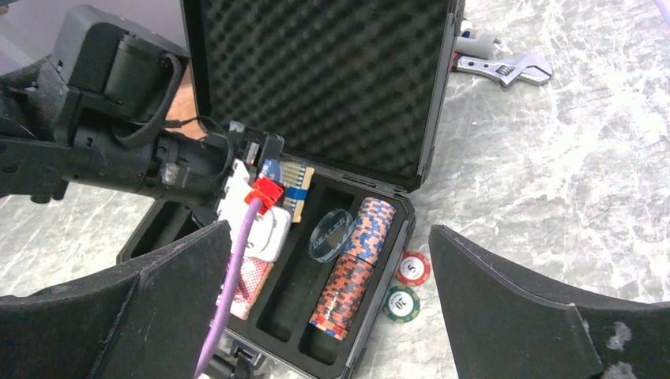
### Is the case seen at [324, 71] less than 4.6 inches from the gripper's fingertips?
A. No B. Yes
A

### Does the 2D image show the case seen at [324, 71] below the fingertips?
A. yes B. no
B

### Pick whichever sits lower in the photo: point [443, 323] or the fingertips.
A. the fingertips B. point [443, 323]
B

